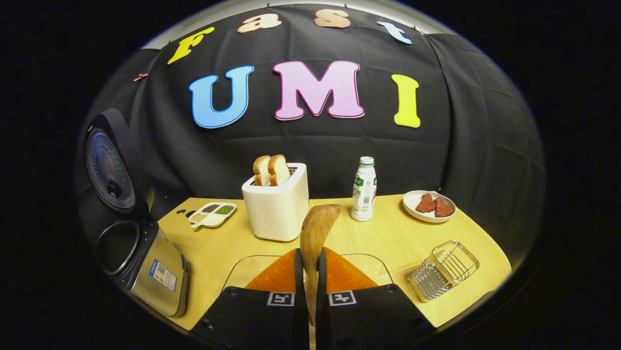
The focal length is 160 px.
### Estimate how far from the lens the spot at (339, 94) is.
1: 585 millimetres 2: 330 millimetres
1

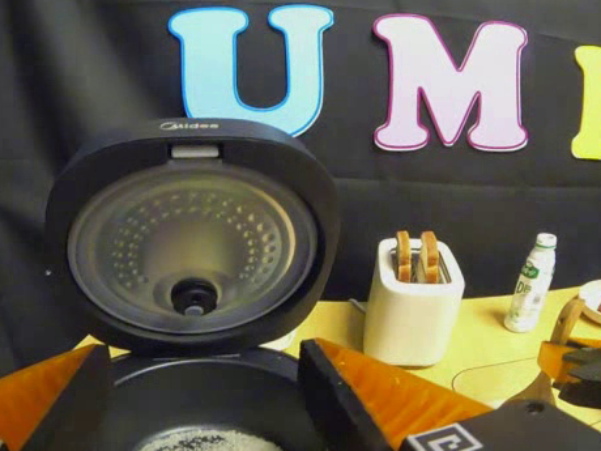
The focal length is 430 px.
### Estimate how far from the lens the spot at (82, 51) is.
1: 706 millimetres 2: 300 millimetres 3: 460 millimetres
1

